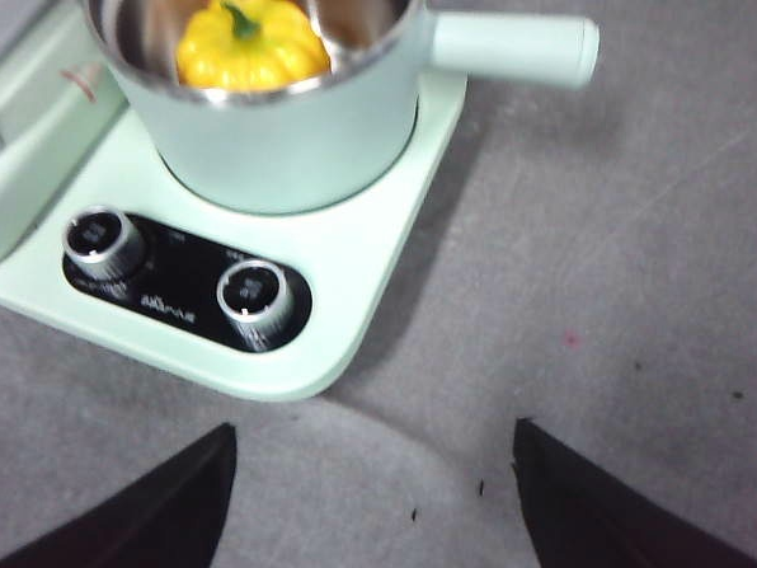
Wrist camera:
**Verify: TCP axis passes within 1 inch of the steamer.
A) No
B) Yes**
A

**What lateral offset do the fingertips have to make up to be aligned with the yellow pumpkin?
A) right: 2.4 inches
B) left: 2.4 inches**
B

**If we only count the gripper's forward direction, how far is the steamer from the fingertips?
A) 13.5 inches
B) 6.2 inches**
B

**Would a 20 inches advance of the TCP along its approach vector fall short of the yellow pumpkin?
A) No
B) Yes**
A

**To point my fingers straight at the yellow pumpkin, up or down in my image?
A) down
B) up**
B

